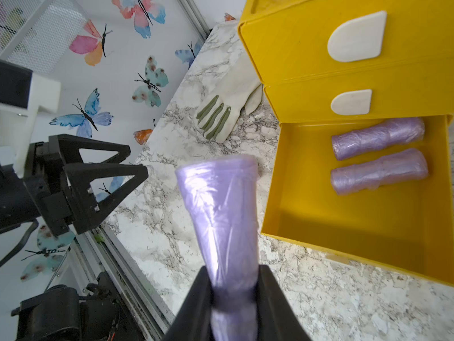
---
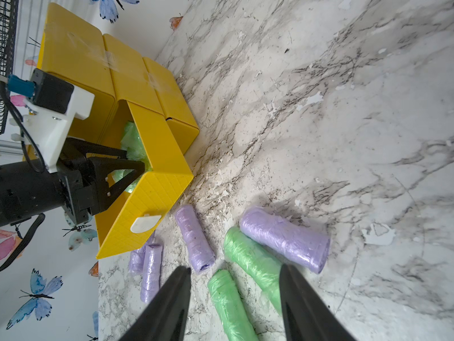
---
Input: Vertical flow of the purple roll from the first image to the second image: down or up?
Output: Down
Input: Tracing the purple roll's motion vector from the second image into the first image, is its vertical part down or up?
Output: Up
